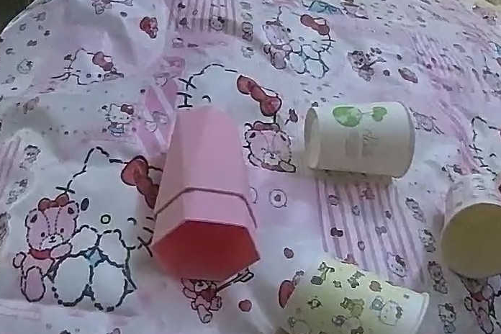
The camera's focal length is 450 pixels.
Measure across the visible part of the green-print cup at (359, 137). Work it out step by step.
Actual size ≈ 5.7 cm
Endpoints: (359, 104), (359, 173)
Size in pixels = 173 - 104 = 69 px
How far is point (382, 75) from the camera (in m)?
0.495
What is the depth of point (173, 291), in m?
0.283
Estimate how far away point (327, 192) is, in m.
0.363
